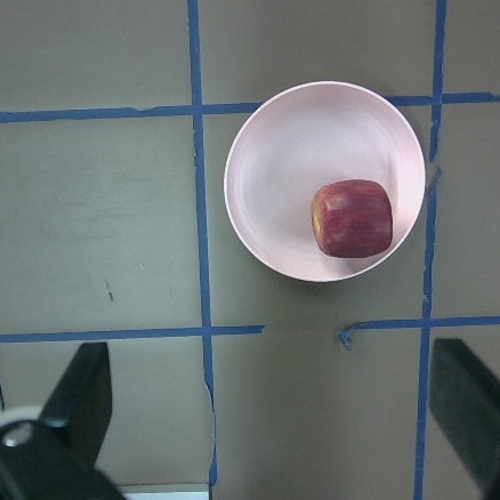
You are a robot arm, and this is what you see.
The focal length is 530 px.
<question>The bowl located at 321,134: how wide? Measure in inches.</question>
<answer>7.7</answer>
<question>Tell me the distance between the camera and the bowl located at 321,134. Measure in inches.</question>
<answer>20.9</answer>
